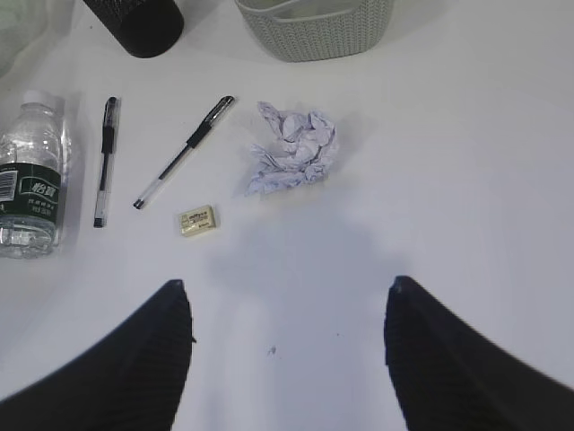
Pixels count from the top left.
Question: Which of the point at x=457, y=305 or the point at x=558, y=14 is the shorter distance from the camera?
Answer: the point at x=457, y=305

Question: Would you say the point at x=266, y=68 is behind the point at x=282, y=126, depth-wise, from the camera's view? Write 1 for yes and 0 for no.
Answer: 1

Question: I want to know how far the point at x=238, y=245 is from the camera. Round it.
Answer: 41 cm

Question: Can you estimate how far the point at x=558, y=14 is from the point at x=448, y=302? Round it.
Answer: 29 cm

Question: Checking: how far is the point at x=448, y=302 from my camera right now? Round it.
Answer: 35 cm

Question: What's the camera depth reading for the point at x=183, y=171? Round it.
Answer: 45 cm

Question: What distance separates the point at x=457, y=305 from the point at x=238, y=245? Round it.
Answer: 20 cm

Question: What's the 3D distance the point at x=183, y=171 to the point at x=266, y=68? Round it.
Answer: 14 cm

